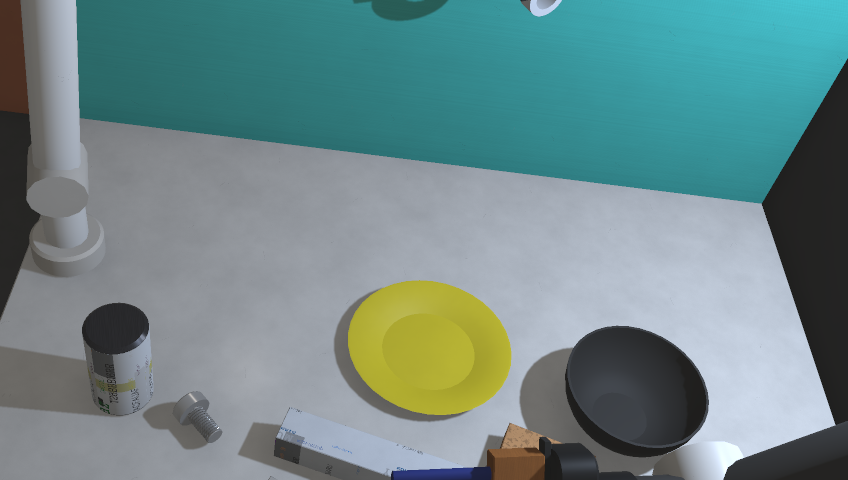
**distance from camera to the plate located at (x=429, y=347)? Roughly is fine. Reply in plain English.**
Along the camera's viewing axis, the plate located at (x=429, y=347) is 46 inches out.

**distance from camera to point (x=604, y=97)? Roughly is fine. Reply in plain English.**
Along the camera's viewing axis, point (x=604, y=97) is 52 inches out.

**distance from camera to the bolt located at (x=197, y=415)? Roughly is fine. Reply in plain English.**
Along the camera's viewing axis, the bolt located at (x=197, y=415) is 41 inches out.

